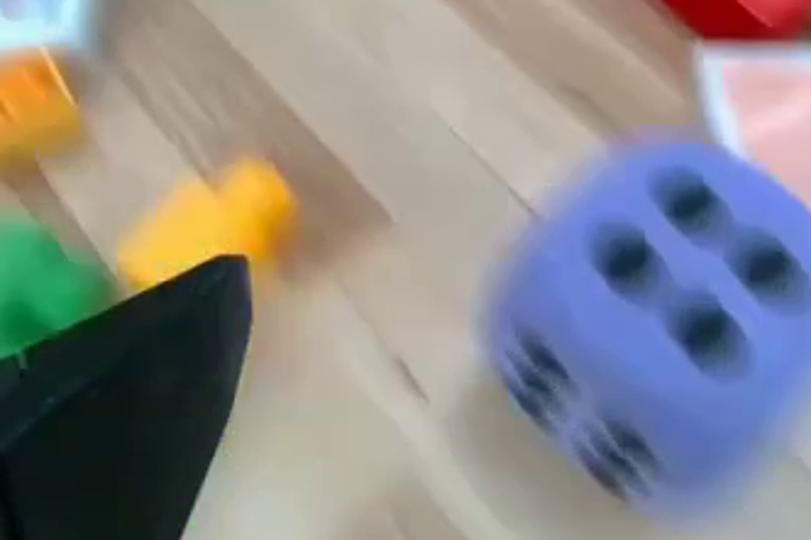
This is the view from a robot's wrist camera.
the die est. width (meters): 0.097
depth of the die (meters): 0.197
